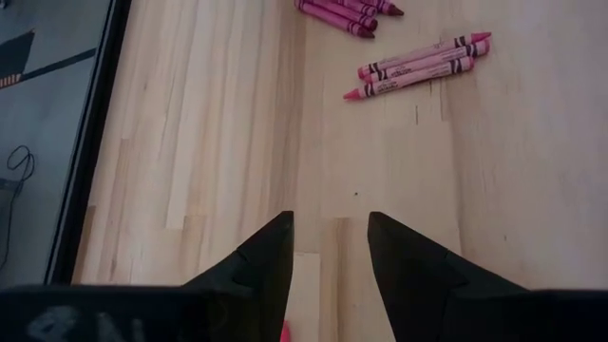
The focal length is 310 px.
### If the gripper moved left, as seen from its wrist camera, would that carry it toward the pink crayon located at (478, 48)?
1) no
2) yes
1) no

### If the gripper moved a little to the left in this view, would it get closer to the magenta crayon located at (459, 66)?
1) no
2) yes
1) no

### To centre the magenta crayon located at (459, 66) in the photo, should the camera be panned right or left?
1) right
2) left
1) right

